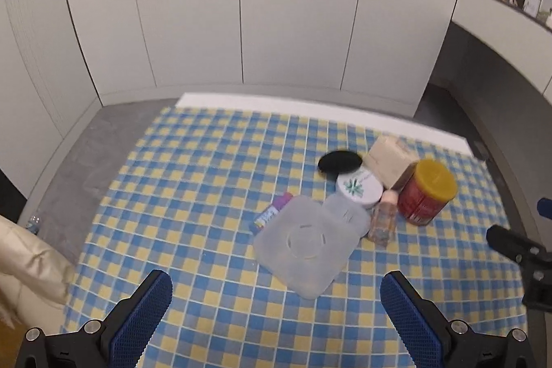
Moving the yellow lid only sideways to close the gap with the purple tube, does it go left or right?
left
Which vertical edge of the frame is the closest one to the yellow lid, right or left?
right
Sliding the white round tin @ <359, 187> straight sideways out of the frame, which way is the longer trip, right or left?
left
